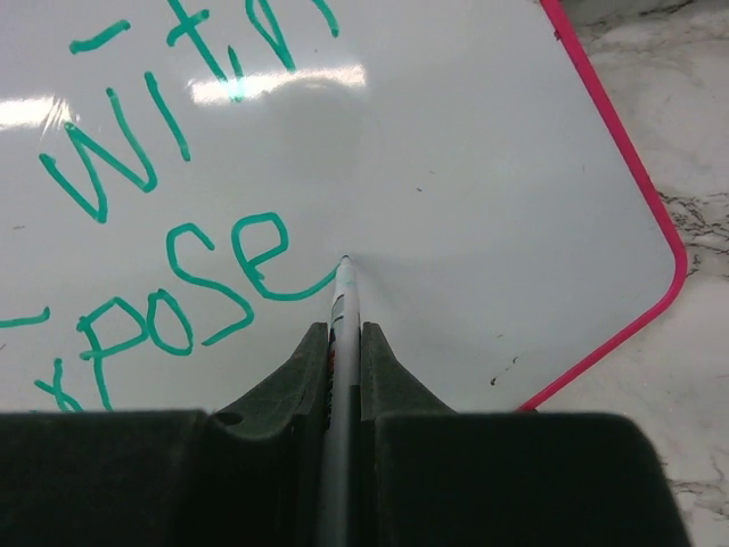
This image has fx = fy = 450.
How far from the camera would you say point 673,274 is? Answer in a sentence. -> As far as I can tell, point 673,274 is 8.5 in from the camera.
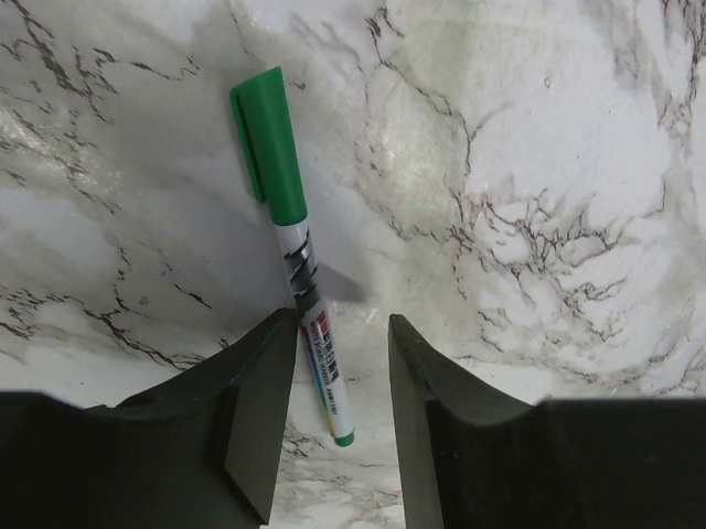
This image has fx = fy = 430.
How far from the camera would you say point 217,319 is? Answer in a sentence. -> As far as I can tell, point 217,319 is 5.7 in from the camera.
